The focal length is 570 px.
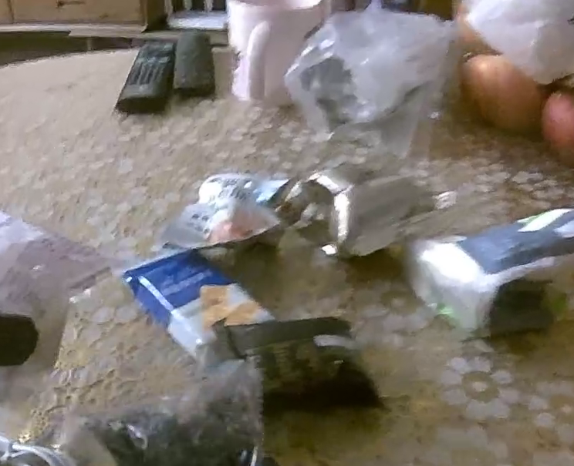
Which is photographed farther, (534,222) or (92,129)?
(92,129)

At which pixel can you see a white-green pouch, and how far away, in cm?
(508, 264), 25.3 cm

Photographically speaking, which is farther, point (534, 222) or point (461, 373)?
point (534, 222)

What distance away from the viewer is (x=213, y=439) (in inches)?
5.17

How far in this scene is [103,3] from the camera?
1.759 metres

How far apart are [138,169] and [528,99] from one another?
0.338m

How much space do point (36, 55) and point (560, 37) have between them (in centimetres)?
202.4

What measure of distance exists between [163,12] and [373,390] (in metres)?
1.848

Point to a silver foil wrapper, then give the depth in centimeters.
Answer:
(369, 210), 31.0 centimeters

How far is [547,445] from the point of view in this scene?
0.240 metres

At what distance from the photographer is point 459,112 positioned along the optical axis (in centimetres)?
52.5

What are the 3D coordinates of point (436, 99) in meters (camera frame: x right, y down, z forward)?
(0.126, -0.114, 0.463)

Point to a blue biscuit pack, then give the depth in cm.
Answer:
(196, 295), 28.3 cm

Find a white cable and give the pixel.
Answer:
(7, 460)

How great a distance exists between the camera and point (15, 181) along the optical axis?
1.312 feet

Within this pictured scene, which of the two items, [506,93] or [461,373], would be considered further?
[506,93]

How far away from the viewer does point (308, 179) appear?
33.0 centimetres

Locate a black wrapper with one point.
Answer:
[304,360]

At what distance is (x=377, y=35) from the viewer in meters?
0.453

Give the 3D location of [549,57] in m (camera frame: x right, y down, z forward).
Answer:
(0.220, -0.153, 0.430)

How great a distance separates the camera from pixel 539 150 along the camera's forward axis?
1.601ft

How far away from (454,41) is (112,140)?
0.329m
